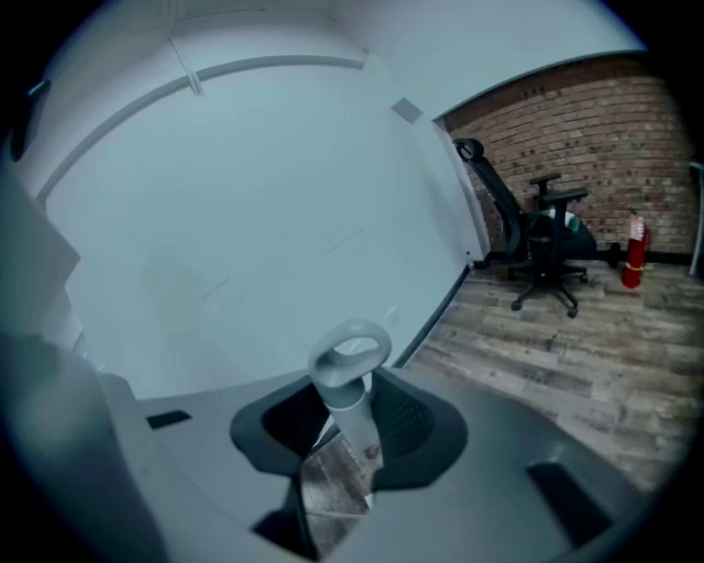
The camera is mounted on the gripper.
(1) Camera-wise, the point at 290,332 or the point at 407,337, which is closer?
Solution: the point at 290,332
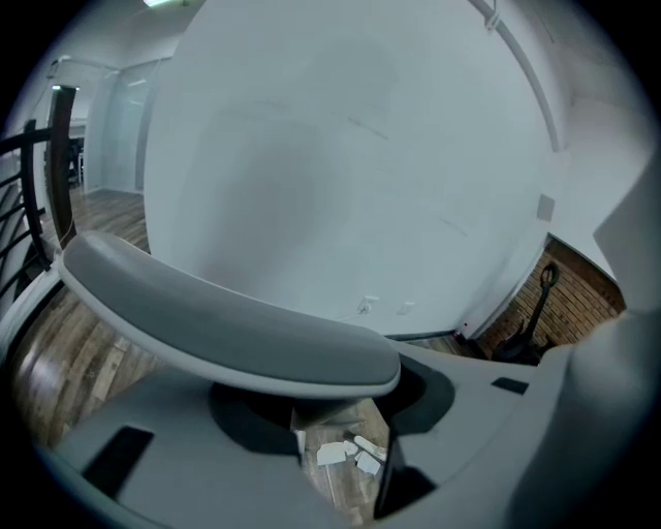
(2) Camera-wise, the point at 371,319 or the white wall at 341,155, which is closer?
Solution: the white wall at 341,155
